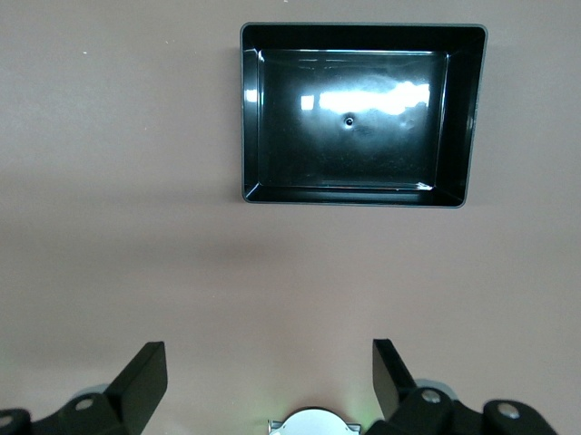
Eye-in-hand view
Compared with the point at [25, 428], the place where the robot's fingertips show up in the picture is higher.
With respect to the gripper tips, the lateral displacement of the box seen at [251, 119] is 49 mm to the left.
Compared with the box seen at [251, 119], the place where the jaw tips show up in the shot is lower.
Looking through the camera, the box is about 549 mm away.
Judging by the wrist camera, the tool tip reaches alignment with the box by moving up.
